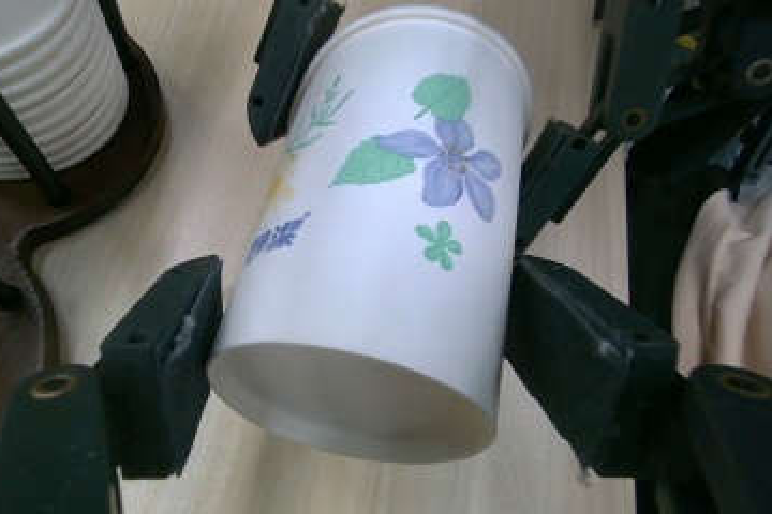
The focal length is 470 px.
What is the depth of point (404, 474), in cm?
15.1
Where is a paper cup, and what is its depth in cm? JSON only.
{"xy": [354, 363], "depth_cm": 7.1}
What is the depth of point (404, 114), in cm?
8.9
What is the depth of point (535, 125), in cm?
21.5
